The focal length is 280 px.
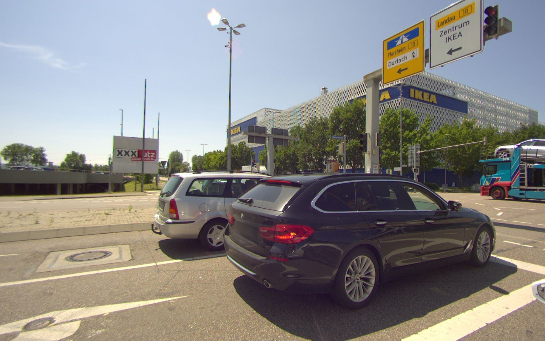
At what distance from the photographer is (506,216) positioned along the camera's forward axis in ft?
32.2

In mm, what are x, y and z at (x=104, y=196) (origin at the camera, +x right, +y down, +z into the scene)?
(-12557, 1716, 20655)

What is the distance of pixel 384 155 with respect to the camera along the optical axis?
51.5 m

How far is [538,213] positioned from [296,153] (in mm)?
64177

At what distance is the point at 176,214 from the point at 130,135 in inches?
1304

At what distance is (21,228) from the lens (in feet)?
19.9

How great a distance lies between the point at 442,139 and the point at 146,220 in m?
59.4

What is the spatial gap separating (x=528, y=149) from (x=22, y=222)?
2640cm

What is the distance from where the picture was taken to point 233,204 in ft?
11.7

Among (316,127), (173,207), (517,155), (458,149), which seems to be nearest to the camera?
(173,207)

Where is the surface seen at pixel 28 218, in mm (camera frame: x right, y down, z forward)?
(-6801, 1221, 7720)

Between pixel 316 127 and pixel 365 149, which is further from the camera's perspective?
pixel 316 127

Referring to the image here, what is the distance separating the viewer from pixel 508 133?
2740 inches

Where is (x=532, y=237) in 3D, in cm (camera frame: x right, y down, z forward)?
(615, 148, 665)

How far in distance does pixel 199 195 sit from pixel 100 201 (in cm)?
1469

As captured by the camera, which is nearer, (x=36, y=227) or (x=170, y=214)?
(x=170, y=214)

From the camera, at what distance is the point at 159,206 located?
214 inches

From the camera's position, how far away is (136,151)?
34.0 m

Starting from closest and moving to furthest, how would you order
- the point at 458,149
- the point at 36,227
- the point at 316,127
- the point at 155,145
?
the point at 36,227, the point at 155,145, the point at 458,149, the point at 316,127

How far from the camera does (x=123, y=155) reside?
1316 inches

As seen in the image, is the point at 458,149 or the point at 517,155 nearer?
the point at 517,155

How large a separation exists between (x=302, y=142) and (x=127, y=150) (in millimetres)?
50050

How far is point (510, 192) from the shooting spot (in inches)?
756
